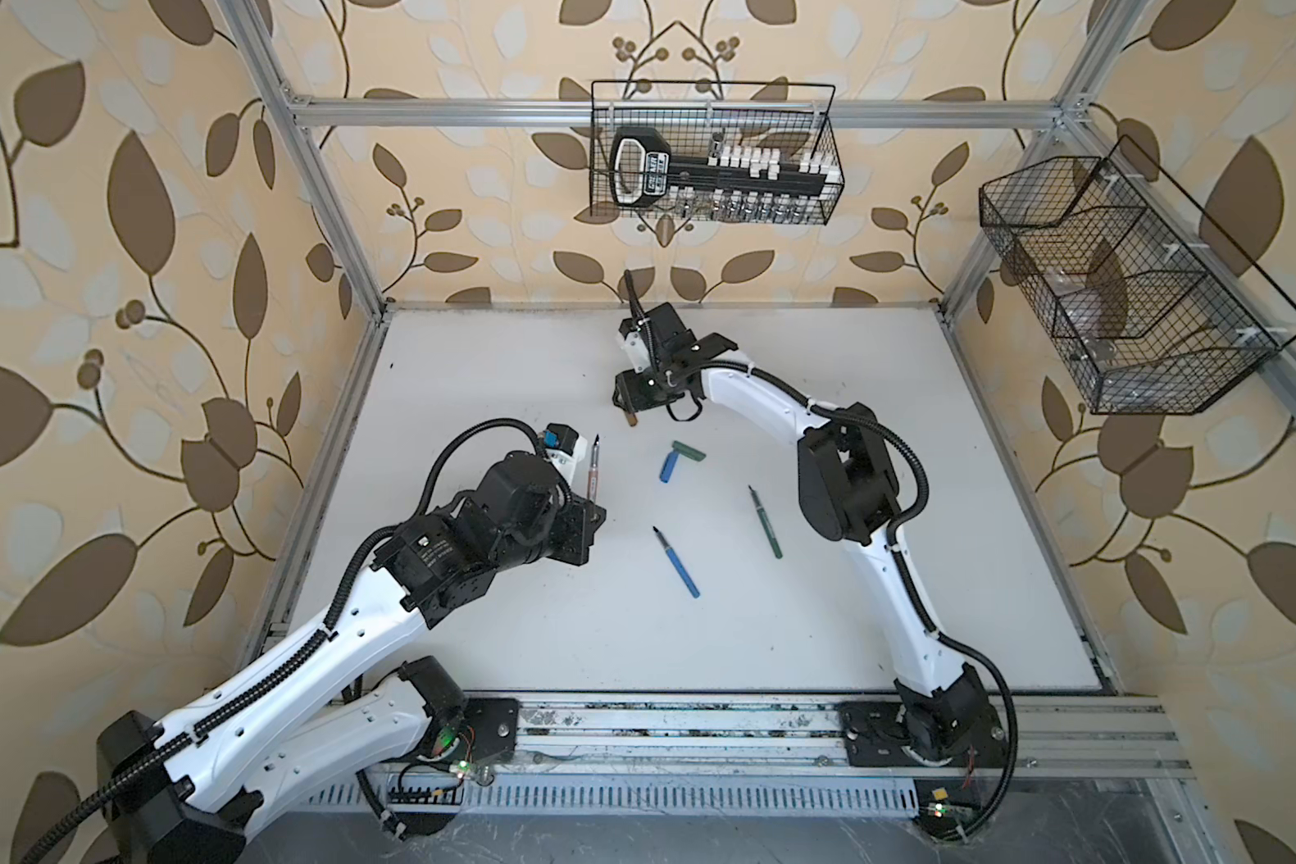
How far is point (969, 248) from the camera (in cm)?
115.2
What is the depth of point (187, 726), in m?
0.405
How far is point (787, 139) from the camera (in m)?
0.951
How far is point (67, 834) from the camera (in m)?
0.376
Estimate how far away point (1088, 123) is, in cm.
88.9
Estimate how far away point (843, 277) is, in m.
1.193
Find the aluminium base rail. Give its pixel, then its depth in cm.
(879, 739), 74.2 cm
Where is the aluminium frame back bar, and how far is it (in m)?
(301, 111), 0.930 m
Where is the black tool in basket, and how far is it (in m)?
(644, 168), 0.846 m
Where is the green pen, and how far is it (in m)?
(779, 553), 0.899 m
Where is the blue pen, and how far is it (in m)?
(678, 563), 0.889 m
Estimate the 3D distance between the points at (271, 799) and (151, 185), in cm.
66.2
